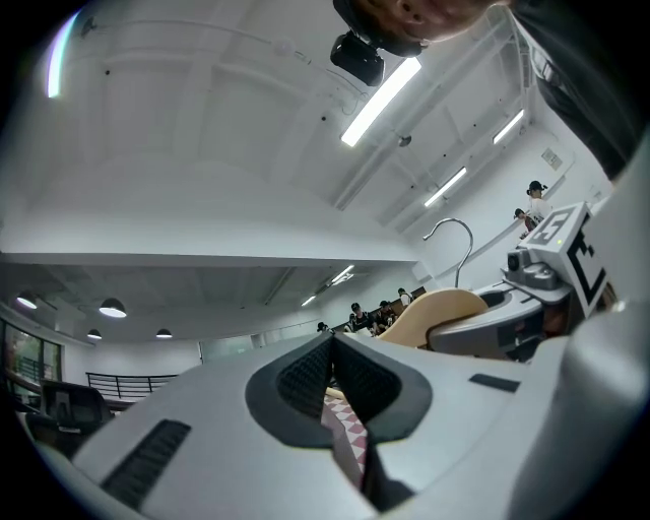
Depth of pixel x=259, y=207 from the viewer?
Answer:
approximately 1.87 meters
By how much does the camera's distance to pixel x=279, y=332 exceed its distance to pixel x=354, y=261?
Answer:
approximately 3.04 meters
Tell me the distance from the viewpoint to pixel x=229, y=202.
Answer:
approximately 1.63 meters
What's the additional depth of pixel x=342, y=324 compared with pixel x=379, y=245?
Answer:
approximately 2.64 meters
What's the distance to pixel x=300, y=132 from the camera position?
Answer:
approximately 1.78 meters
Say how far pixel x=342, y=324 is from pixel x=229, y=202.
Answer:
approximately 5.60 meters
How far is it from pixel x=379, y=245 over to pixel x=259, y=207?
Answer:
approximately 2.38 meters
